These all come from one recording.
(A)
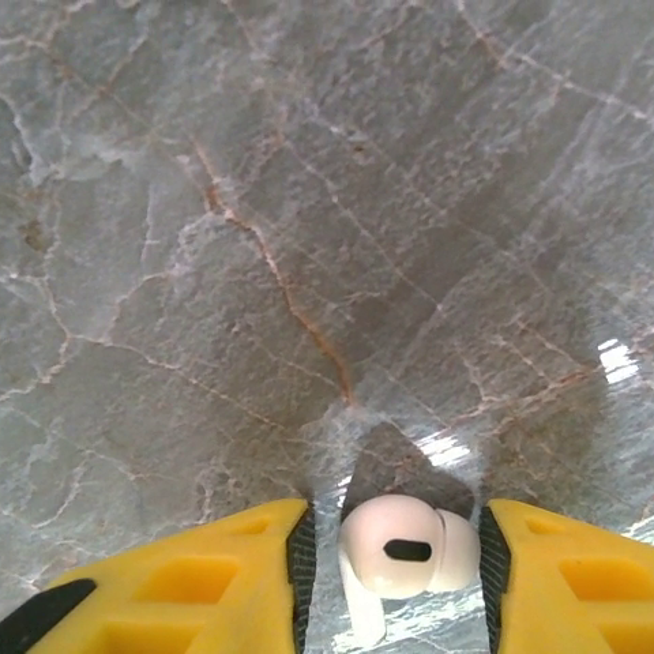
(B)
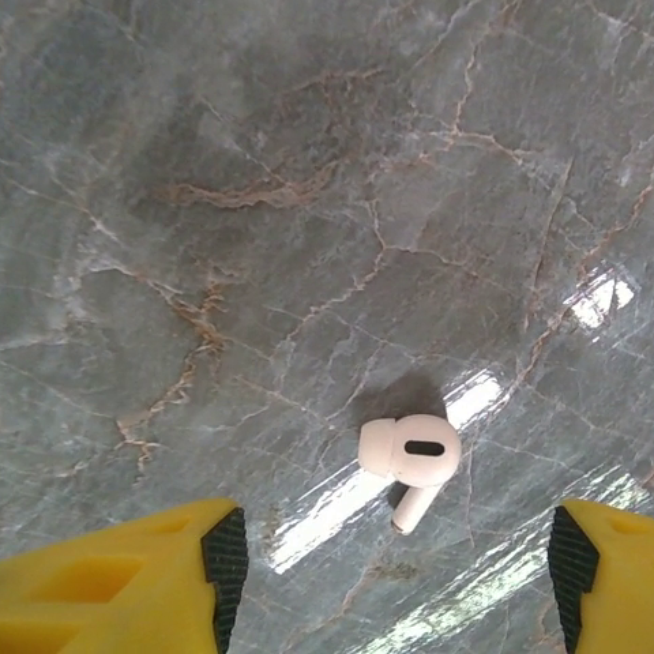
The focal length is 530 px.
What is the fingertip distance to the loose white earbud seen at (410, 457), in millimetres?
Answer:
roughly 19 mm
